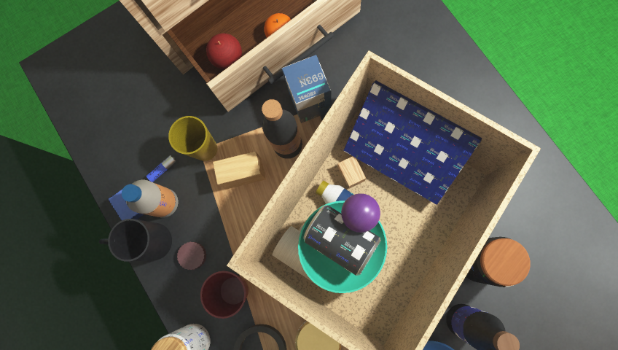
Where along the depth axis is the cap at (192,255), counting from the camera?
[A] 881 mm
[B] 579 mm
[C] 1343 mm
A

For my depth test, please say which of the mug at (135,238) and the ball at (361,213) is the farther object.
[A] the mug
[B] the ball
A

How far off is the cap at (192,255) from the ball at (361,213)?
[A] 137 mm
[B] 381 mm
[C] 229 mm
B

